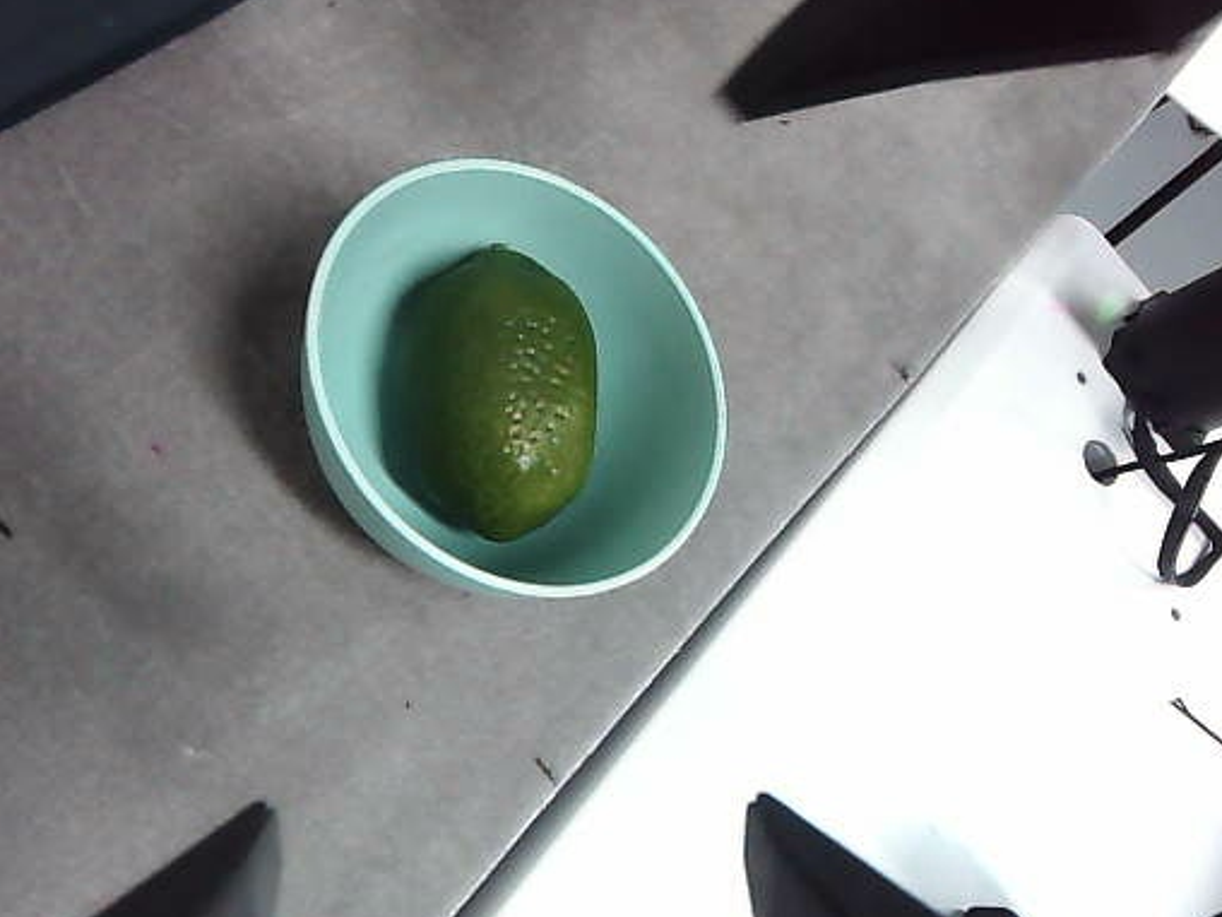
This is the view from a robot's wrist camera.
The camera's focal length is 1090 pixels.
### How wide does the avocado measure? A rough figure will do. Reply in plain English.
About 48 millimetres, judging by the image.

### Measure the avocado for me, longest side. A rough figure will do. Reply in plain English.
About 81 millimetres.

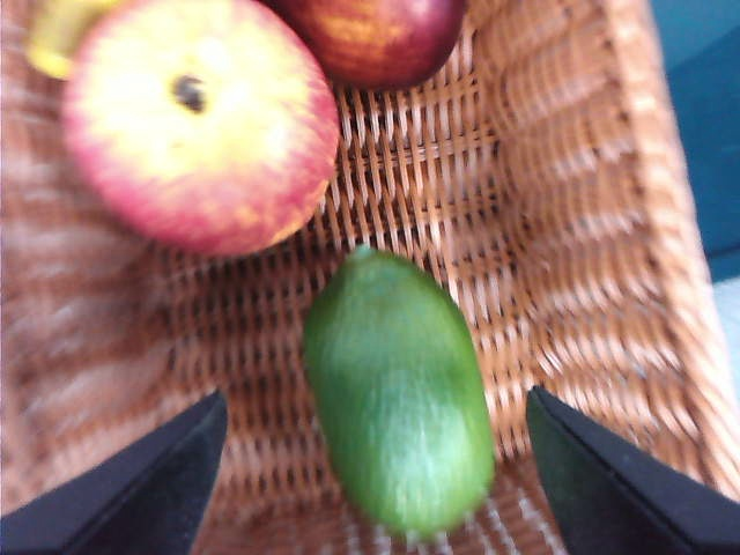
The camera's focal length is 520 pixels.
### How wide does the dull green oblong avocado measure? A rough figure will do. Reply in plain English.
About 49 millimetres, judging by the image.

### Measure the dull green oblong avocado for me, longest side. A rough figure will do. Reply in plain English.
About 82 millimetres.

